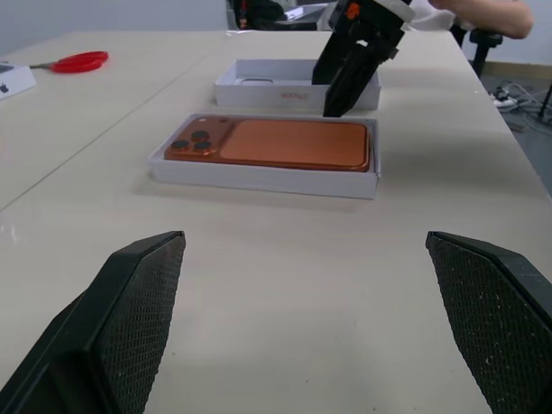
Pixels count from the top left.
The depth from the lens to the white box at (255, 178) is 26.4 cm.
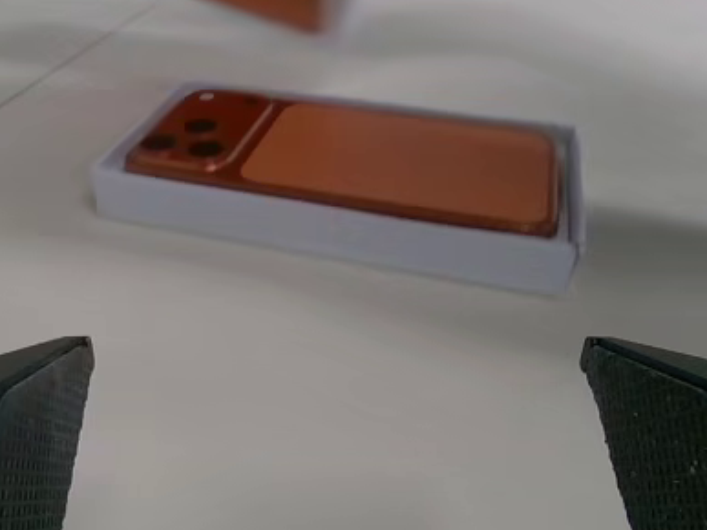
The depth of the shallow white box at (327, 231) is 25.3 cm.
